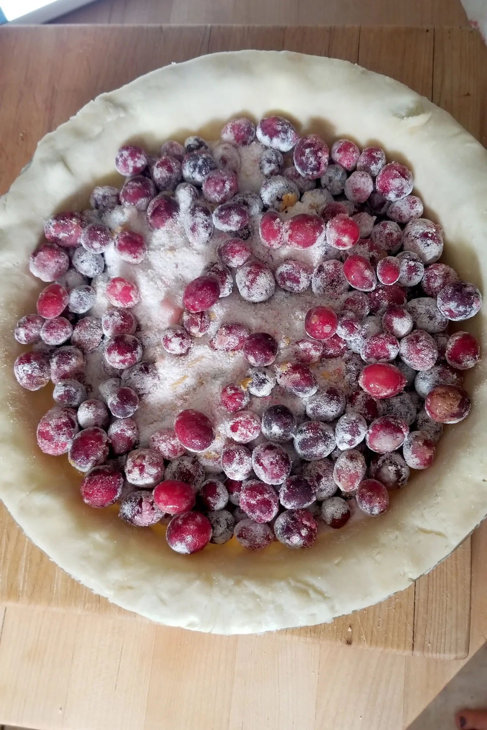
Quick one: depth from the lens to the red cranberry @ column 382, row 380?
Roughly 32 cm.
